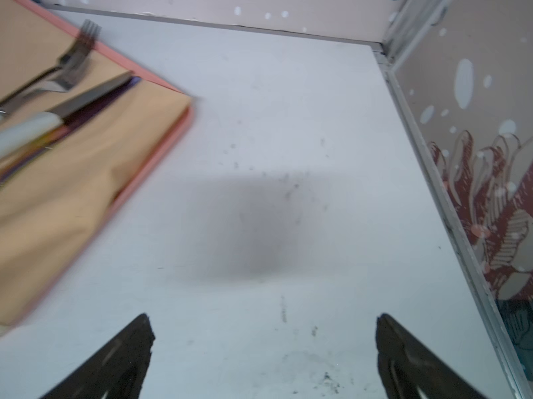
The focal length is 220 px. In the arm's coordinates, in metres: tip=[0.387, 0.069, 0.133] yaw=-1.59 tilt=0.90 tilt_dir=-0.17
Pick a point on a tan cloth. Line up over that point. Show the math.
Tan cloth: at (44, 214)
Going straight down, the gripper lands at: (235, 316)
Offset right in the picture ≈ -0.161 m
Offset up in the picture ≈ 0.068 m
Picture right, in the arm's axes = (cos(yaw), sin(yaw)) = (cos(-1.59), sin(-1.59)) = (-0.019, -1.000)
Picture up, in the arm's axes = (-sin(yaw), cos(yaw)) = (1.000, -0.019)
Move = offset right × picture right + offset up × picture up = -0.161 × (-0.019, -1.000) + 0.068 × (1.000, -0.019) = (0.071, 0.160) m
Target = tip + move = (0.387, 0.069) + (0.071, 0.160) = (0.458, 0.229) m
Distance to move = √(0.071² + 0.160²) = 0.175 m
Lined up to begin with (within 0.02 m)? 0.175 ≥ 0.02, so no
